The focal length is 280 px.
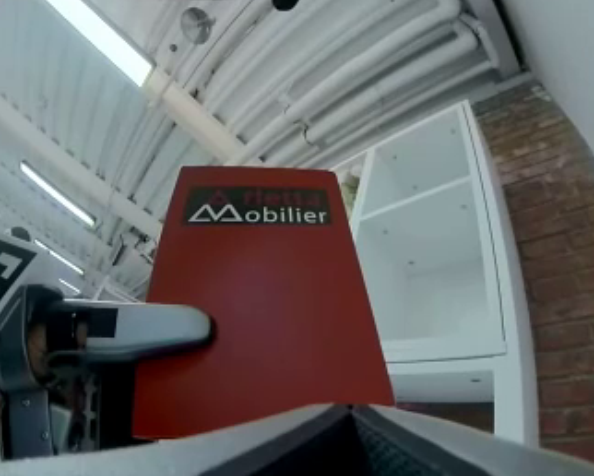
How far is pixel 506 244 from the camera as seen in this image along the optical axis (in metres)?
0.35

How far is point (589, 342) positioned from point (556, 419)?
0.564 feet

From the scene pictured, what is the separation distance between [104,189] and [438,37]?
385.4 centimetres

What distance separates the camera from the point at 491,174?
492 millimetres

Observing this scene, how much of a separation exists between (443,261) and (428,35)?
1.28 m

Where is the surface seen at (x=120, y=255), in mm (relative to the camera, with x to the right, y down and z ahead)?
(-2936, 247, 4420)

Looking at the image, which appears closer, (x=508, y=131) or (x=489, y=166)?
(x=489, y=166)

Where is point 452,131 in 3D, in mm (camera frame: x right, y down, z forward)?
(419, -305, 674)

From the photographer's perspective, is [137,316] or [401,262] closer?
[137,316]

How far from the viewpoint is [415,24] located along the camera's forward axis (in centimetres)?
95.8

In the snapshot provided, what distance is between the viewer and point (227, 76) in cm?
188.0

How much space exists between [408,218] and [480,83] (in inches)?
43.10

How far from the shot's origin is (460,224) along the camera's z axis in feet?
1.74

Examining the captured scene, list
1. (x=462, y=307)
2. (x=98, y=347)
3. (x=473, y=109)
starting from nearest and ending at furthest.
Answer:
1. (x=98, y=347)
2. (x=462, y=307)
3. (x=473, y=109)

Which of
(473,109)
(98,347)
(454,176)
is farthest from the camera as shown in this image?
(473,109)

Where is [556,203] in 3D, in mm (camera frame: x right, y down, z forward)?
(697, -110, 562)

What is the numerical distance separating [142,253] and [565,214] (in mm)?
4480

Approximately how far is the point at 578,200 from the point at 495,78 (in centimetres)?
93.3

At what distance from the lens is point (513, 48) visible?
100.0 centimetres

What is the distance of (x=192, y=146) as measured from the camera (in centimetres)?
253.3

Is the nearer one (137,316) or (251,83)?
(137,316)

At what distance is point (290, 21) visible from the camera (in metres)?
1.46

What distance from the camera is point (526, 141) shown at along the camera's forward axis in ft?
2.50
